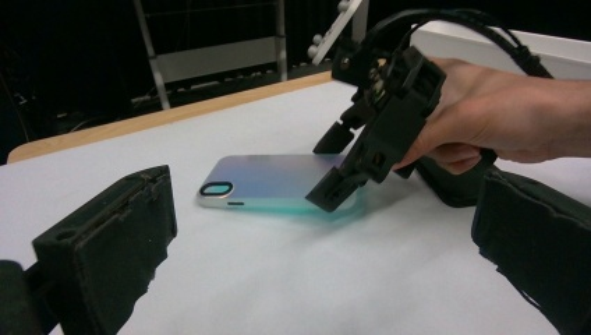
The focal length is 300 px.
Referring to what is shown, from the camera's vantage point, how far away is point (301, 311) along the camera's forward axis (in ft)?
0.646

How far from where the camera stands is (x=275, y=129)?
15.77 inches

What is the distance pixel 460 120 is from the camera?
20.1cm

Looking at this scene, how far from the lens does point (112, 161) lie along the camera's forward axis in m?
0.343

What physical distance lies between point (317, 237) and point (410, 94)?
130mm

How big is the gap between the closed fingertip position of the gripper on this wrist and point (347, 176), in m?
0.104

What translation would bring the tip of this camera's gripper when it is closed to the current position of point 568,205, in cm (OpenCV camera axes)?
(5.1, 0.1, -4.7)

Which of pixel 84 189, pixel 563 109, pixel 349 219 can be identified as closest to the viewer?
pixel 563 109

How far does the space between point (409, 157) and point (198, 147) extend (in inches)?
9.81

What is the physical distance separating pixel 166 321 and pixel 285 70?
1862mm

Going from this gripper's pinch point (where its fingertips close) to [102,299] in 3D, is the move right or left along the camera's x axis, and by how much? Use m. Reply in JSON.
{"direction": "left", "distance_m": 0.048}

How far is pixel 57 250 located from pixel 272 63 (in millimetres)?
2314

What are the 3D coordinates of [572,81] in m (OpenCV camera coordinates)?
(0.189, -0.059, 0.206)

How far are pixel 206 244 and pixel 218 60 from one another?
1654 mm

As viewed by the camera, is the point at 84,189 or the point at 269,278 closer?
the point at 269,278

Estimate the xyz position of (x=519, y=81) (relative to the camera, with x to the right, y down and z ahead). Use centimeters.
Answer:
(15.5, -6.0, 20.8)

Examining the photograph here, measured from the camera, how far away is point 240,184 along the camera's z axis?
28.8cm

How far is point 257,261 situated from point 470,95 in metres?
0.195

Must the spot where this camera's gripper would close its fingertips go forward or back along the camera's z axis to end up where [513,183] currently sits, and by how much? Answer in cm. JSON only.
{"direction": "back", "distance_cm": 3.6}

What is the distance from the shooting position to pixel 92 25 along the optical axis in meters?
1.346

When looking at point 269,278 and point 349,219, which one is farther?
point 349,219

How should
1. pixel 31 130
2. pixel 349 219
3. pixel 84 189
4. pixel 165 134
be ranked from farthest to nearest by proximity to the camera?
pixel 31 130
pixel 165 134
pixel 84 189
pixel 349 219

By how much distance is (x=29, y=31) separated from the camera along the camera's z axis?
1.412 meters

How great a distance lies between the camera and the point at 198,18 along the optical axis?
178.9 cm

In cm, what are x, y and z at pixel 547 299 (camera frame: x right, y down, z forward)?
(5.8, 3.0, 6.9)

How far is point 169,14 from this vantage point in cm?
172.0

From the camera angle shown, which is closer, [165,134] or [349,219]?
[349,219]
